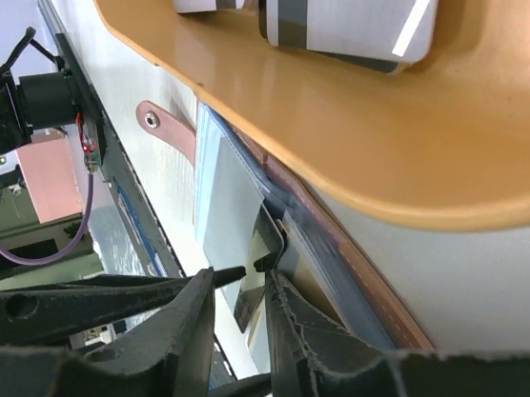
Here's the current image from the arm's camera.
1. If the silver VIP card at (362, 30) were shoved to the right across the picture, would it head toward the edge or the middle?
the edge
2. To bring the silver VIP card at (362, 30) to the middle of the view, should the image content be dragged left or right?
left
